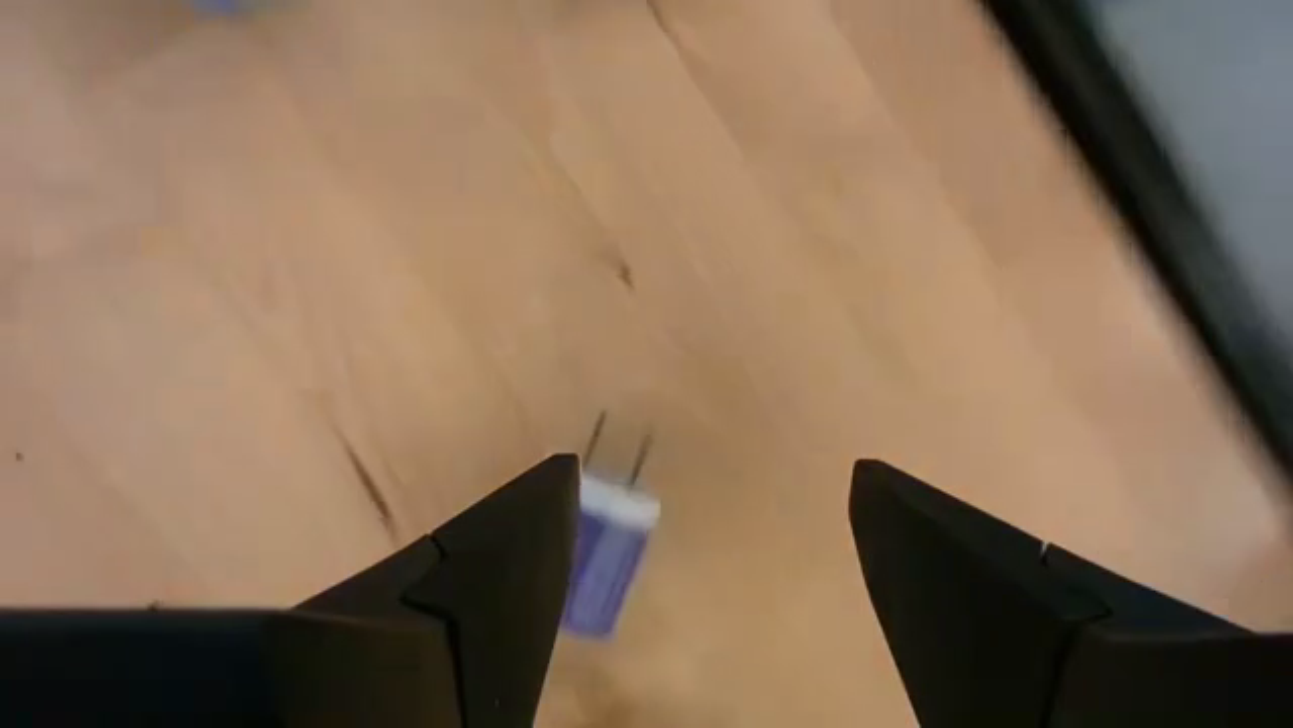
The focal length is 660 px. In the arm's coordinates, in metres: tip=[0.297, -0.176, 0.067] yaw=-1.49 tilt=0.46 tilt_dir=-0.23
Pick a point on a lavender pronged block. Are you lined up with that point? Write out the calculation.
Lavender pronged block: at (603, 563)
Where the gripper would land: (651, 461)
Offset right in the image ≈ -0.016 m
Offset up in the image ≈ -0.021 m
Image right, in the arm's axes = (cos(yaw), sin(yaw)) = (cos(-1.49), sin(-1.49)) = (0.081, -0.997)
Image up, in the arm's axes = (-sin(yaw), cos(yaw)) = (0.997, 0.081)
Move = offset right × image right + offset up × image up = -0.016 × (0.081, -0.997) + (-0.021) × (0.997, 0.081) = (-0.022, 0.014) m
Goal = tip + move = (0.297, -0.176) + (-0.022, 0.014) = (0.275, -0.162) m
Distance to move = √((-0.022)² + 0.014²) = 0.026 m
Lined up (within 0.02 m)? 0.026 ≥ 0.02, so no
